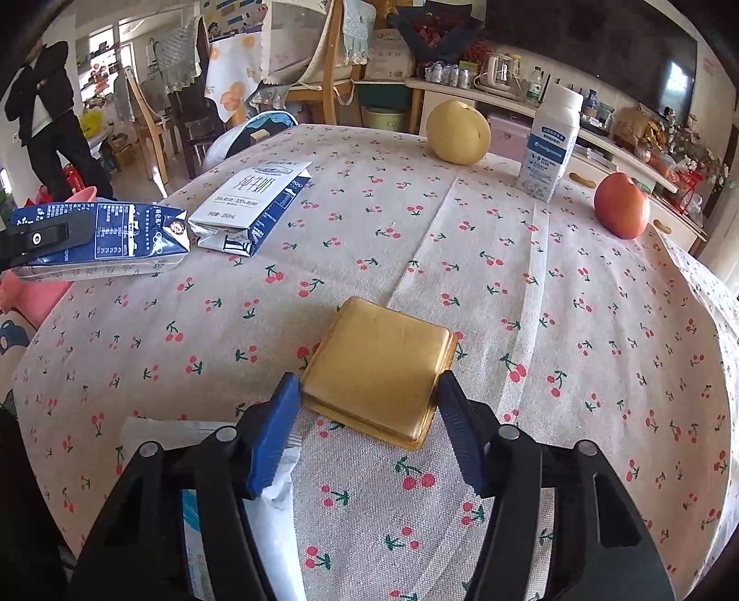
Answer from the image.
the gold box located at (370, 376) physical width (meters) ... 0.054
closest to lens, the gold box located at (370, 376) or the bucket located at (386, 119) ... gold box
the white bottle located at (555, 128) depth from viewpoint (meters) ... 0.198
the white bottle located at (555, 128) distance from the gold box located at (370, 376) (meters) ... 0.289
